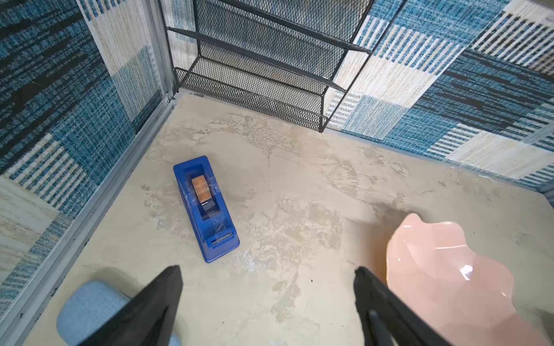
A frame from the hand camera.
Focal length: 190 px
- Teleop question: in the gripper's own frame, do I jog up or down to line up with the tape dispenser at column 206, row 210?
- down
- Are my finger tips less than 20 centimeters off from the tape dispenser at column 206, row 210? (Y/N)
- N
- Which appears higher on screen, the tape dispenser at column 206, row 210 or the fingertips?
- the tape dispenser at column 206, row 210
